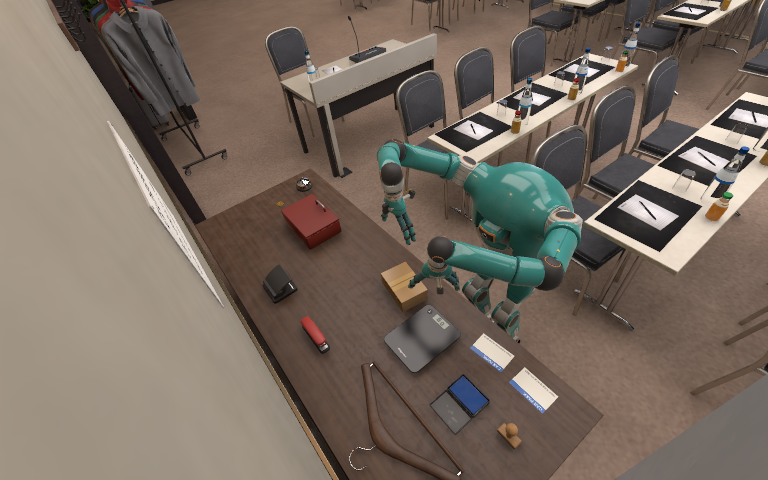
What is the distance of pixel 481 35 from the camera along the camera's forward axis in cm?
570.0

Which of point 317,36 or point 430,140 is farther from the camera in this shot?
point 317,36

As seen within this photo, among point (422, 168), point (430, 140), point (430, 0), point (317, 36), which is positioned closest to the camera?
point (422, 168)

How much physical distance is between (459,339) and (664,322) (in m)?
1.67

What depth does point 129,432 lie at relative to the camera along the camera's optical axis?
12.6cm

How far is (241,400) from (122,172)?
40.9 cm

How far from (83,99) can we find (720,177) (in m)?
2.30

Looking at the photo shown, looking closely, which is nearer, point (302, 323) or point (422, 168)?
point (302, 323)

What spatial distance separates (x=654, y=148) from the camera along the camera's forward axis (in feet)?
8.56

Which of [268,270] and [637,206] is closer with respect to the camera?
[268,270]

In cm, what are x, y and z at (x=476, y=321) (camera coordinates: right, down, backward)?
(32.3, 28.5, -130.7)

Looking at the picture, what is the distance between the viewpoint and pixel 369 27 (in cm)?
650.9

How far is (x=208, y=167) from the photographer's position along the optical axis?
387.2 centimetres

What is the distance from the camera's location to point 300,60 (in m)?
4.01

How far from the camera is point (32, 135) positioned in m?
0.23

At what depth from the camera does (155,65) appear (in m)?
3.14

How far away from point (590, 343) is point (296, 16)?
788.6cm

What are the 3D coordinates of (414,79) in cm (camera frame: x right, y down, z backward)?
(22.1, -116.2, -270.7)

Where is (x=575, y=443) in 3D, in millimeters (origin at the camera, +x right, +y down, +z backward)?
(522, 554, -1018)

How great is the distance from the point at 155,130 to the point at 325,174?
256.2cm

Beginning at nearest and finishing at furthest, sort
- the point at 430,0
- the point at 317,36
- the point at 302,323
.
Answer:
the point at 302,323 → the point at 430,0 → the point at 317,36

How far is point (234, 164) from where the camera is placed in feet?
12.67

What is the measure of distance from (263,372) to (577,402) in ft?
2.92
